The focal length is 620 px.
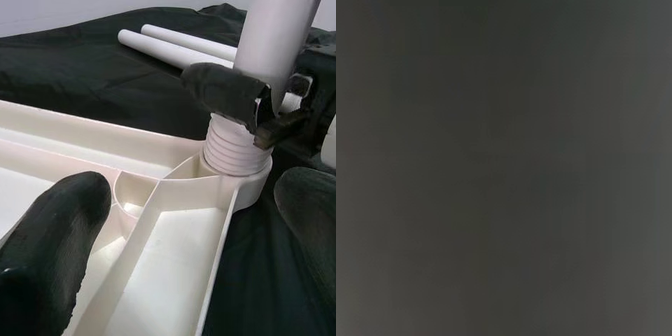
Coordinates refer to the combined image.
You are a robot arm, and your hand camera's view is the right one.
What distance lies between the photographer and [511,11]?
0.04 m

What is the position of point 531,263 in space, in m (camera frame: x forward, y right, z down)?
(0.041, 0.002, 0.006)

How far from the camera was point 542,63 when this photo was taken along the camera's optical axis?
0.04m

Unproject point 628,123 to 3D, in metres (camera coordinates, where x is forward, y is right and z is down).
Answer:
(0.039, 0.008, -0.003)

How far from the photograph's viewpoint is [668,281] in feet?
0.14

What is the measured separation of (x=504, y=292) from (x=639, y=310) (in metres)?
0.01

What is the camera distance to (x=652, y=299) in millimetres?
44

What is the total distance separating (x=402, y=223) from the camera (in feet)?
0.14

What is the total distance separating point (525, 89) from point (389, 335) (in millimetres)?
21

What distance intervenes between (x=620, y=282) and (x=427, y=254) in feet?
0.04

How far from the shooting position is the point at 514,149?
39mm

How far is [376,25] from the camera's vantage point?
1.52 inches

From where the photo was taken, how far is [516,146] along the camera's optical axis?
0.04m
